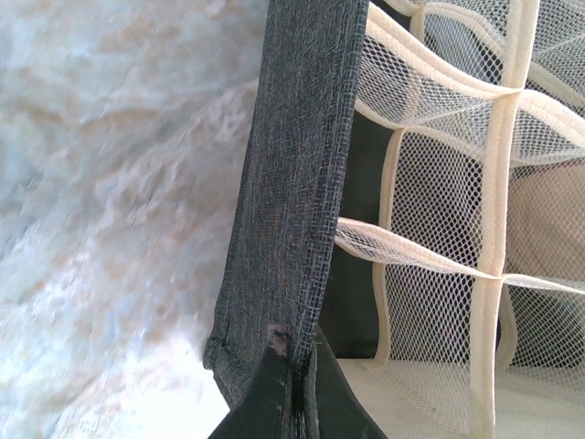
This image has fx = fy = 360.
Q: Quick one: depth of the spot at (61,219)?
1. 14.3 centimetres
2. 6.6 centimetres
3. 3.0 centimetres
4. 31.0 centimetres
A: 1
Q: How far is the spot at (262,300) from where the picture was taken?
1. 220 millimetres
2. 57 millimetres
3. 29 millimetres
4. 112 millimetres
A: 4
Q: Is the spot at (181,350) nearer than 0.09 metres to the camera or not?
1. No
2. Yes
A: 1
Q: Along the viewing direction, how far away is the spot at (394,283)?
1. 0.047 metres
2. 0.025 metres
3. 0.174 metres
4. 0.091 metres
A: 3
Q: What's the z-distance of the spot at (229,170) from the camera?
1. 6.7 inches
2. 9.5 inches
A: 1
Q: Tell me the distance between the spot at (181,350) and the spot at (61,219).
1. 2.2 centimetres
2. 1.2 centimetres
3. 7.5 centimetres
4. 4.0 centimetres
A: 3
